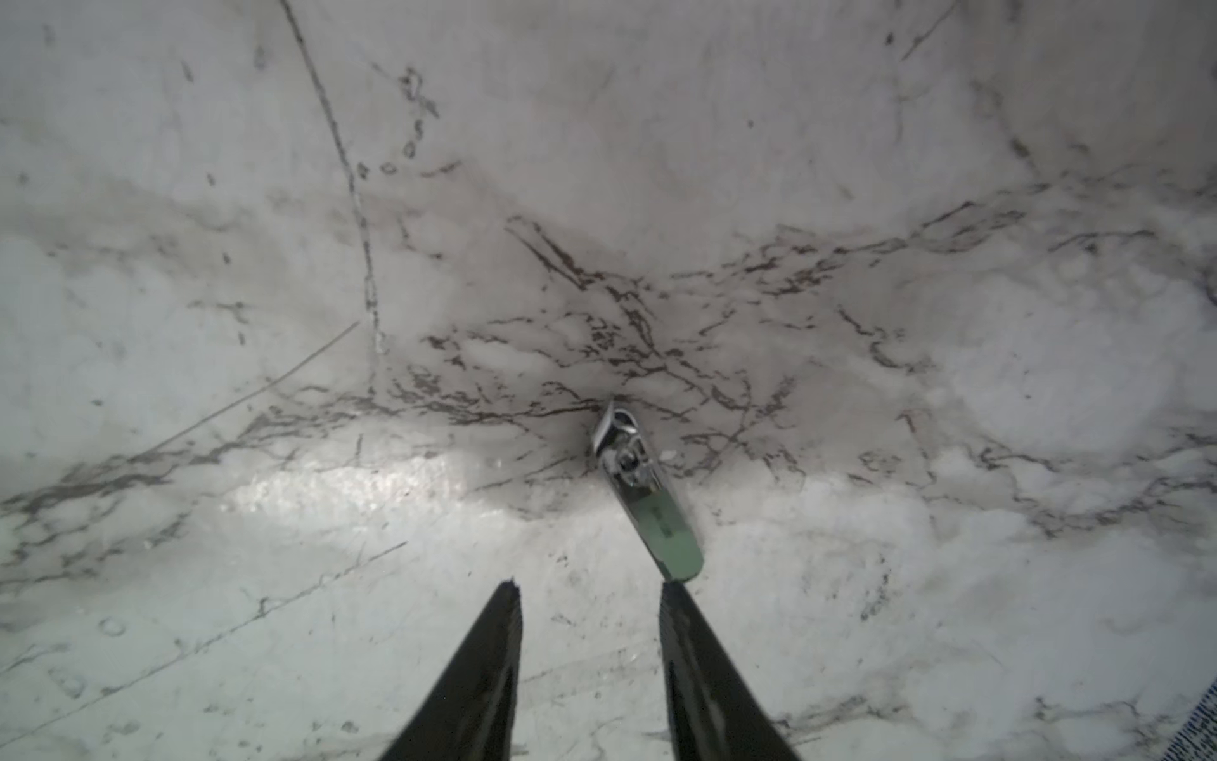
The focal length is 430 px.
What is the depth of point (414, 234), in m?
0.089
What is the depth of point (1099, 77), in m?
0.098
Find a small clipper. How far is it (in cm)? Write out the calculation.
Position in the image: (618, 442)
Endpoints: (622, 505), (666, 483)
Span in the image = sqrt((666 - 622)**2 + (505 - 483)**2) = 49 px
Physical span ~ 1.2 cm
Depth = focal length * physical span / span in the image = 430 * 1.2 / 49 = 10.5 cm
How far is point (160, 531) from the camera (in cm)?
10.1
